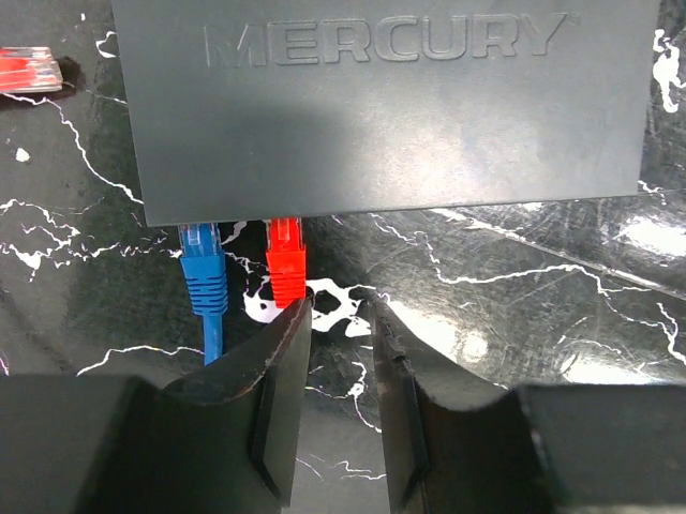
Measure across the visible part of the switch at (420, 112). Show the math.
Actual size ≈ 15.8 cm
Endpoints: (130, 112), (645, 112)
Apparent size = 645 − 130 = 515 px
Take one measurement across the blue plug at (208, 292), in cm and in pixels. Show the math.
Actual size ≈ 1.3 cm
Endpoints: (190, 296), (227, 289)
Apparent size = √((227 − 190)² + (296 − 289)²) = 38 px
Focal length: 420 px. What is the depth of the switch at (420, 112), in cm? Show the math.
Distance from the camera = focal length × actual size ÷ apparent size = 420 × 15.8 ÷ 515 = 12.9 cm
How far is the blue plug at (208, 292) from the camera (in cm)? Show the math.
Distance from the camera = focal length × actual size ÷ apparent size = 420 × 1.3 ÷ 38 = 14.4 cm
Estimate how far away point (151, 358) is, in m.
0.16
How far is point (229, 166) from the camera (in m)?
0.12
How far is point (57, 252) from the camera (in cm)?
15.1
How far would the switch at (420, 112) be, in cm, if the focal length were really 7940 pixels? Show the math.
Distance from the camera = focal length × actual size ÷ apparent size = 7940 × 15.8 ÷ 515 = 243.6 cm
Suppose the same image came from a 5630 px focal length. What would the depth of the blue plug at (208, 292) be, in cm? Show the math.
Distance from the camera = focal length × actual size ÷ apparent size = 5630 × 1.3 ÷ 38 = 192.6 cm
